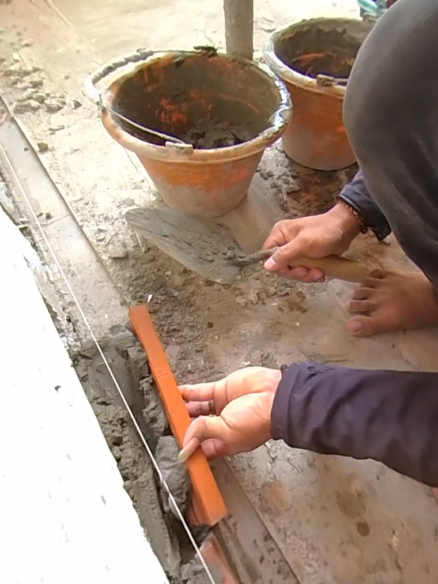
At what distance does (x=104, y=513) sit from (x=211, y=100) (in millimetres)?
558

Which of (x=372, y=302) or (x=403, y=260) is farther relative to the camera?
(x=403, y=260)

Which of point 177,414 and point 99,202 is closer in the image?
point 177,414

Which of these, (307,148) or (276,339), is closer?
(276,339)

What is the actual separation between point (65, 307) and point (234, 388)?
0.297 meters

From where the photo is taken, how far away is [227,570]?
1.046 ft

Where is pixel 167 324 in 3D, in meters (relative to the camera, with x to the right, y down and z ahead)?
(-0.072, 0.045, 0.466)

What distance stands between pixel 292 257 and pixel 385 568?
34.6 cm

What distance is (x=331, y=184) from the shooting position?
0.577 m

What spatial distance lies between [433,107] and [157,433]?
358mm

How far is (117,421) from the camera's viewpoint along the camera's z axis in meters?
0.357

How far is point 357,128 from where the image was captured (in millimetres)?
212

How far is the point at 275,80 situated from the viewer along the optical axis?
0.443 m

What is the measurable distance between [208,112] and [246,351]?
40.5cm

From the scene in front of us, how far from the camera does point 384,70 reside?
0.588ft

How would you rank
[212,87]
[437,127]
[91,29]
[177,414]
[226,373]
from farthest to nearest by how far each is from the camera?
[91,29], [212,87], [226,373], [177,414], [437,127]

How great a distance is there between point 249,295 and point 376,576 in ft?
1.119

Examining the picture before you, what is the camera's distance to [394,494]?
388 millimetres

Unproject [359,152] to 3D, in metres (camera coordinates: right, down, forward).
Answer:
(0.107, -0.106, 0.234)

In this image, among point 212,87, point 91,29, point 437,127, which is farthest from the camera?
point 91,29

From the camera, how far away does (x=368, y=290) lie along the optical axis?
0.469 metres

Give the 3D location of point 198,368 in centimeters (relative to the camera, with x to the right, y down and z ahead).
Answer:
(-2.6, 10.1, 44.5)

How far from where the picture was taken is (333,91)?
41.7 cm
